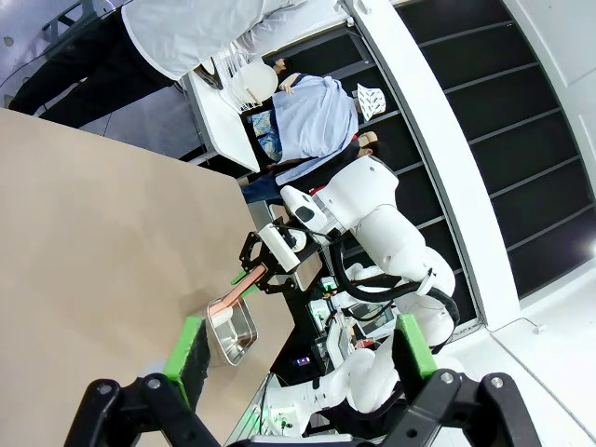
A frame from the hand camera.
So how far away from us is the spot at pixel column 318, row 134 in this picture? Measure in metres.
1.935 metres.
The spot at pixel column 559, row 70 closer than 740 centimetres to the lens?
Yes.
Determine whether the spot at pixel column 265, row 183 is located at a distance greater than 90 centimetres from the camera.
Yes.
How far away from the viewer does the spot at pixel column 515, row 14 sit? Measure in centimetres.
352.6 centimetres.
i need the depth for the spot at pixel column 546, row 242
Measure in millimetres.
3774 millimetres.
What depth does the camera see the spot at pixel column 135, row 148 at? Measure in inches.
24.7 inches.
